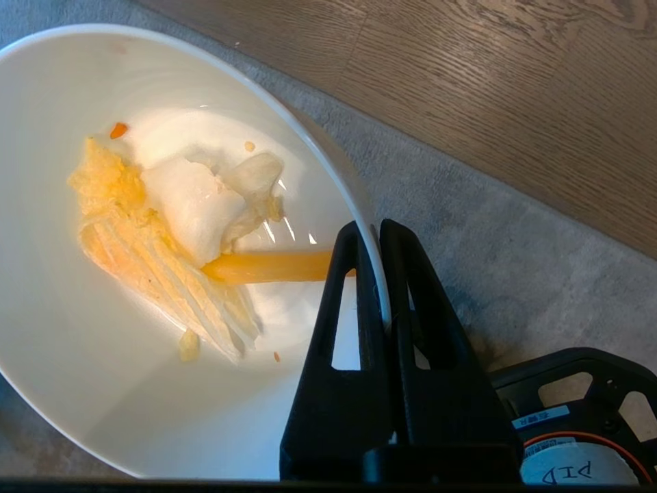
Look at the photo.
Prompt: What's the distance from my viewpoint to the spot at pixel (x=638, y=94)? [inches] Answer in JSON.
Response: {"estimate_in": 25.7}

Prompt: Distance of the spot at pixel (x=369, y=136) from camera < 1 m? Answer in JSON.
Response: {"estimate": true}

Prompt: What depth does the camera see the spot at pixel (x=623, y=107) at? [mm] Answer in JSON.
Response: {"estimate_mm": 662}

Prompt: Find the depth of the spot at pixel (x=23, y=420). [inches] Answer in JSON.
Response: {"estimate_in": 42.6}

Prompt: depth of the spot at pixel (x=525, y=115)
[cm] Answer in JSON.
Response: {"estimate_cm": 69.3}

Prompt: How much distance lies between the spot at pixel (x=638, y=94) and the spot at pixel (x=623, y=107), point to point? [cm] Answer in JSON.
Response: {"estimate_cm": 2.6}

